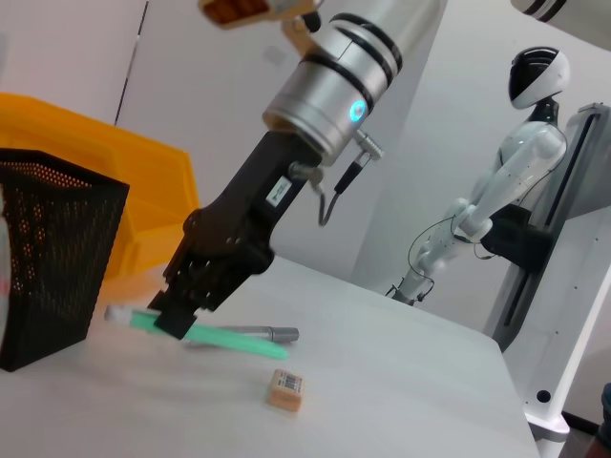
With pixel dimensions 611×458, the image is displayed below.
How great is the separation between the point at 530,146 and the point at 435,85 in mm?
712

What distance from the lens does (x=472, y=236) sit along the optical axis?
70.91 inches

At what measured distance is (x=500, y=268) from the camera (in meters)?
2.47

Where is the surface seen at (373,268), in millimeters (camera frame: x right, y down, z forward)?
(323, 161, 2520)

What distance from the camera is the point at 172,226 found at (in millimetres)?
507

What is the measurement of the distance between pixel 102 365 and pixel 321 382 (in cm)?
16.3

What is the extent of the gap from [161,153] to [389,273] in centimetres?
204.2

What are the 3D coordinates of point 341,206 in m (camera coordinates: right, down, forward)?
(0.059, -0.035, 0.814)

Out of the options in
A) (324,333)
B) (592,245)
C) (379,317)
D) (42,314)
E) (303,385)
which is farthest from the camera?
(592,245)

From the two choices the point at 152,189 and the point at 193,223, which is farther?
the point at 152,189

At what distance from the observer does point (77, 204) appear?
32.8cm

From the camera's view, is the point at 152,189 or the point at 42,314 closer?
the point at 42,314

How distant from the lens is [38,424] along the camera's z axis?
29.1cm

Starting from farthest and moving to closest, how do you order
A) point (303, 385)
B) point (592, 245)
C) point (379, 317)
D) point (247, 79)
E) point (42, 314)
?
1. point (592, 245)
2. point (247, 79)
3. point (379, 317)
4. point (303, 385)
5. point (42, 314)

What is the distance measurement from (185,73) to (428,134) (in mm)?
1730

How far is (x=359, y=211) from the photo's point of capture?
812 mm

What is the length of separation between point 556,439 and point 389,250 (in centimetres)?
97.0

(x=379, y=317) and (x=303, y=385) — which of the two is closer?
(x=303, y=385)

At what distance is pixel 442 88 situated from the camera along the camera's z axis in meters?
2.37

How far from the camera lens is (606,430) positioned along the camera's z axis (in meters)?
1.23

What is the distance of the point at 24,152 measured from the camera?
376mm

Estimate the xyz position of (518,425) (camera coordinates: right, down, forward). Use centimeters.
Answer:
(18.3, 16.2, 49.1)

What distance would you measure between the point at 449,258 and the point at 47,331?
1.62 meters
